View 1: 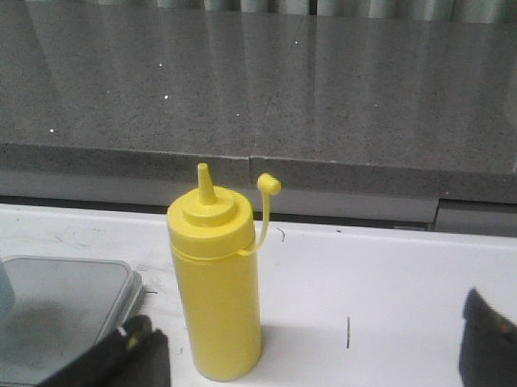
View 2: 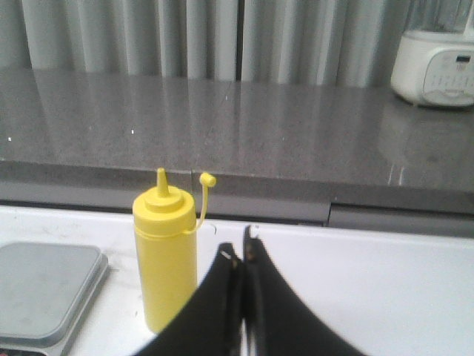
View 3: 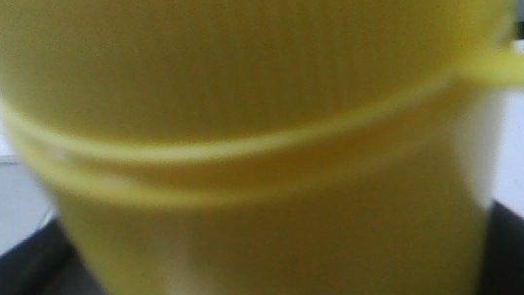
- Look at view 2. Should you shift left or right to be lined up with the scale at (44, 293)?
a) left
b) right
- a)
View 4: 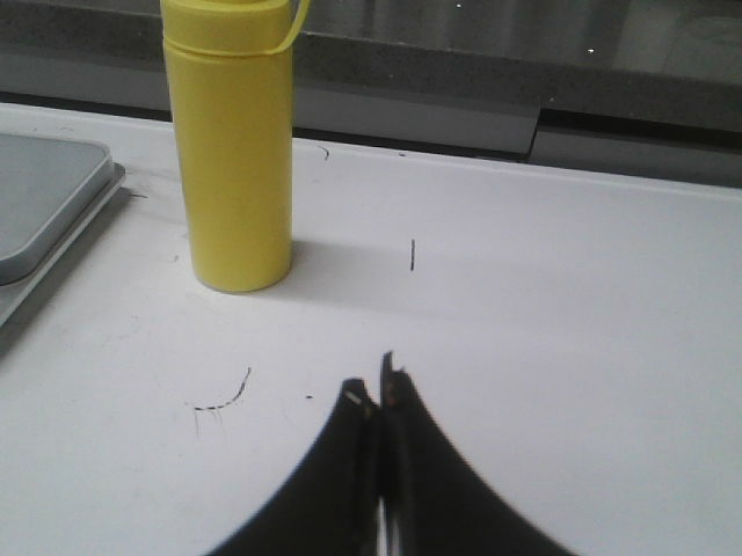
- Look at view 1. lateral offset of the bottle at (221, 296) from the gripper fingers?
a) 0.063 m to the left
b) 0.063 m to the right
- a)
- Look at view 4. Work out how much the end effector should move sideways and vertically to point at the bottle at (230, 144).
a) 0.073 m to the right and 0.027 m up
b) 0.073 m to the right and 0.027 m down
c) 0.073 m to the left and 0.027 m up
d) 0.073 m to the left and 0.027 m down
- c)
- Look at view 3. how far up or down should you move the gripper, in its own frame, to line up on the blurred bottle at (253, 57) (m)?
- 0.013 m up
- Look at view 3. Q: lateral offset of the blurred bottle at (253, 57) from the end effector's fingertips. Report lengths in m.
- 0.010 m to the left
